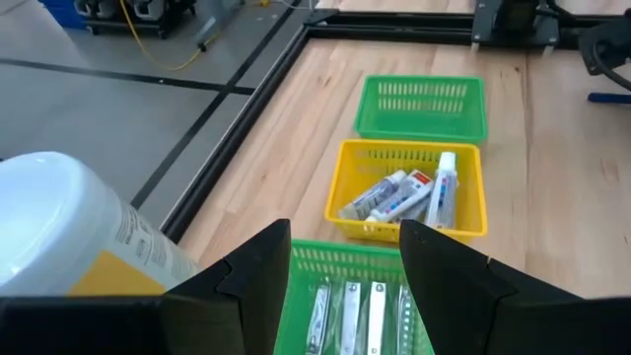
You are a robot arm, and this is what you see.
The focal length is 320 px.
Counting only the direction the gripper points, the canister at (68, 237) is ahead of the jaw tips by 5.1 cm.
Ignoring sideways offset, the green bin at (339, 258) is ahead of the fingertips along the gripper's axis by 17.3 cm.
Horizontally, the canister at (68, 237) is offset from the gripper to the left.
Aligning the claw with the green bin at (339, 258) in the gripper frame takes 1.0 cm to the right and 12.5 cm down.
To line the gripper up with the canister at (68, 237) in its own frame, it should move 14.4 cm to the left and 3.1 cm down.
